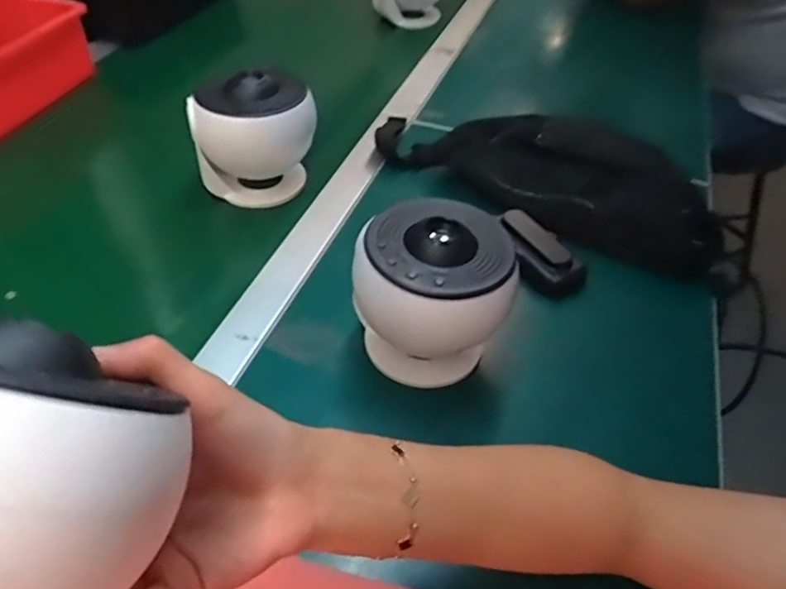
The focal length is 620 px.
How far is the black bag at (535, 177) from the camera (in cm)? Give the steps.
Edge pixels: (391, 119), (717, 260)
Physical size: about 36.4 cm
Size in the image = sqrt((717 - 391)^2 + (260 - 119)^2) = 355 px
Depth = focal length * physical size / size in the image = 620 * 36.4 / 355 = 63.6 cm
